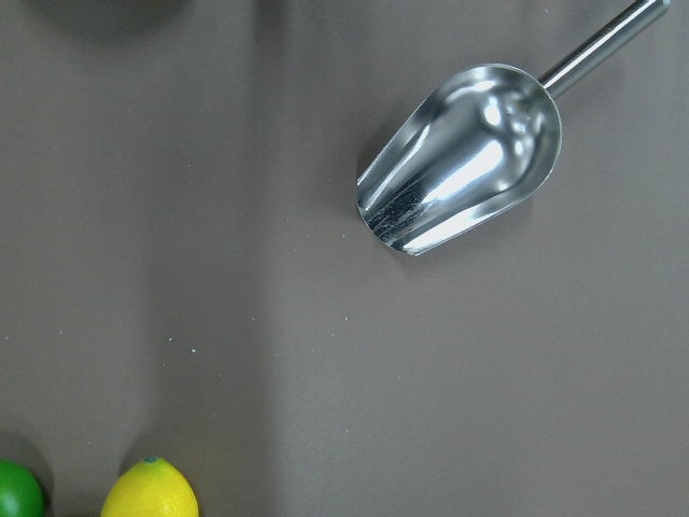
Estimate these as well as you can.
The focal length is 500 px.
camera range to the spot at <107, 204>:
37 centimeters
the scoop near <464, 156> camera depth:
35 centimeters
sensor-to-spot at <237, 240> distance:
37 centimeters
true distance the scoop near <464, 156> to the spot at <492, 368>:
16 centimeters
distance from camera to the spot at <403, 420>:
38 centimeters
